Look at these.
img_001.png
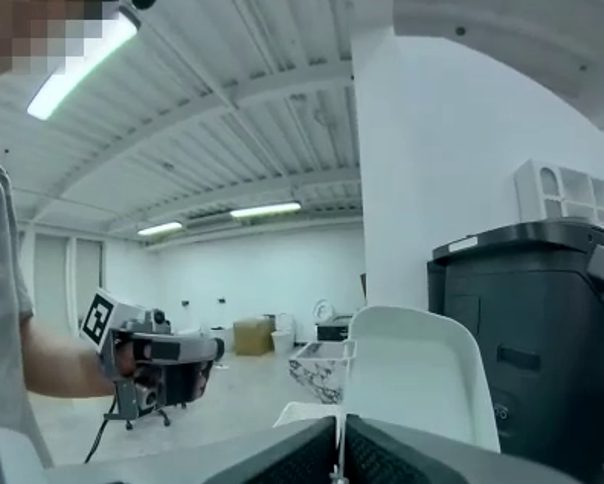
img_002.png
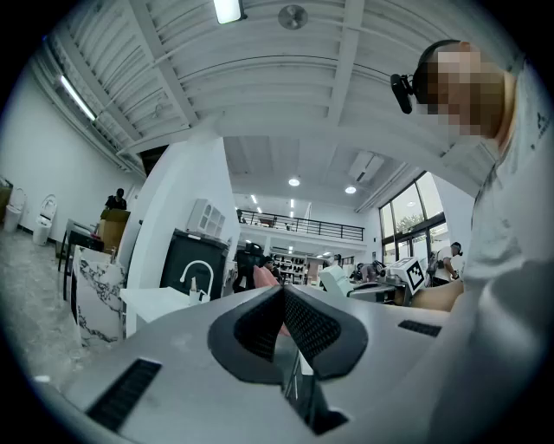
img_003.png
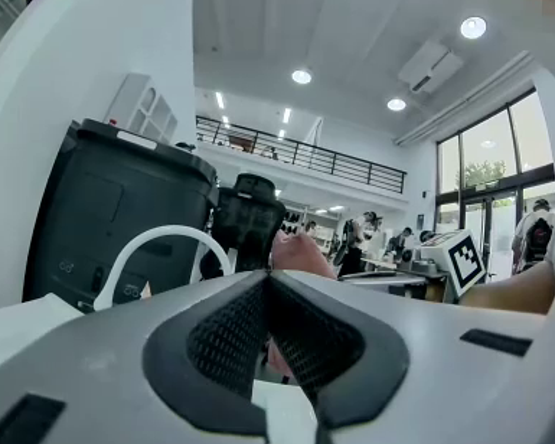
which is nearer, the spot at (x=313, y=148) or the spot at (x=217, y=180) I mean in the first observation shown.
spot at (x=313, y=148)
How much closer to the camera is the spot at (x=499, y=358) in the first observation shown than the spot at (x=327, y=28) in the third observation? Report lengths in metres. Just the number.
3.56
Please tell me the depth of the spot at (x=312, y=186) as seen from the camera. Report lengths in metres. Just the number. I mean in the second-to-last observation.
7.13
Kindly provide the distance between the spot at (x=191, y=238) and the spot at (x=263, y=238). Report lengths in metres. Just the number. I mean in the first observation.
1.55
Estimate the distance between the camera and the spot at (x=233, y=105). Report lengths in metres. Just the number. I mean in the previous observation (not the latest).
1.31
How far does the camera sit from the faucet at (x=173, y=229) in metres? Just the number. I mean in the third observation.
0.34
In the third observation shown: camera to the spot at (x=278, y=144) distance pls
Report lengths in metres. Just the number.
6.45
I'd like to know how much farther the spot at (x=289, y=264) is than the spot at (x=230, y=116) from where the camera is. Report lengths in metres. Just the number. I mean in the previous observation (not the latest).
5.27
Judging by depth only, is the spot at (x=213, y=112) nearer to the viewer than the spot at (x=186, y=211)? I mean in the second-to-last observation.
yes
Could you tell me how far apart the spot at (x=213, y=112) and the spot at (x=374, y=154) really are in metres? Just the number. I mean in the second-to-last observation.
5.54
